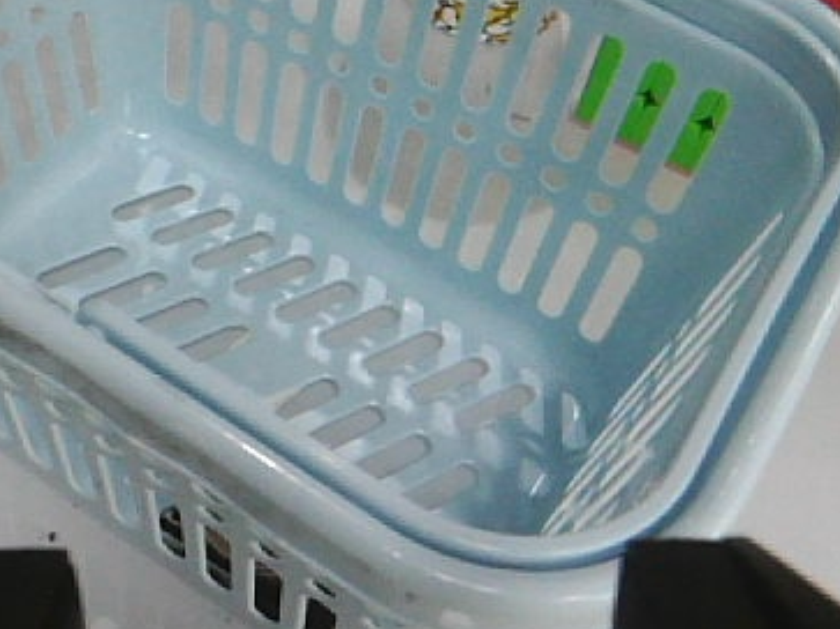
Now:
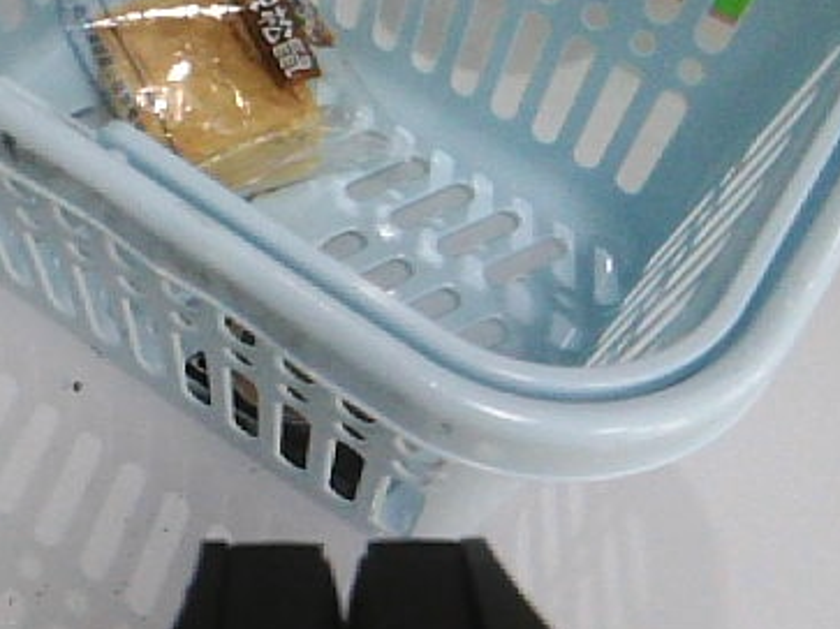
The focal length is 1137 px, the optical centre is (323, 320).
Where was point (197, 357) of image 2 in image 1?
[171, 511]
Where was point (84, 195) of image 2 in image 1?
[62, 369]
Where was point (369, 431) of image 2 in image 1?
[339, 590]
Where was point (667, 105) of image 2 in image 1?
[625, 260]
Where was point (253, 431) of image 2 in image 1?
[226, 584]
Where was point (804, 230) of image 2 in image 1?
[748, 398]
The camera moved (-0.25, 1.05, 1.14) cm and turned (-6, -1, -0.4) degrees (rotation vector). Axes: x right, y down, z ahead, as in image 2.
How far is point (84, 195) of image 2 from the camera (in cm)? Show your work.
In image 1: (62, 369)
Lens distortion: small
Without the rotation = (62, 369) rotated by (6, 1, 0.4) degrees = (83, 248)
Shift in y = 248 - 195 = 53 px
Pixels from centre = 248 - 320 = -72 px
Depth = (focal length * move down - pixels from centre * move ahead) / shift = (1137 * 1.05 - (-72) * 1.14) / 53 = (1193.85 - (-82.08)) / 53 = 1275.93 / 53 = 24.1 cm
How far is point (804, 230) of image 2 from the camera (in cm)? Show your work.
In image 1: (748, 398)
Lens distortion: small
Without the rotation = (748, 398) rotated by (6, 1, 0.4) degrees = (770, 282)
Shift in y = 282 - 230 = 52 px
Pixels from centre = 282 - 320 = -38 px
Depth = (focal length * move down - pixels from centre * move ahead) / shift = (1137 * 1.05 - (-38) * 1.14) / 52 = (1193.85 - (-43.32)) / 52 = 1237.17 / 52 = 23.8 cm
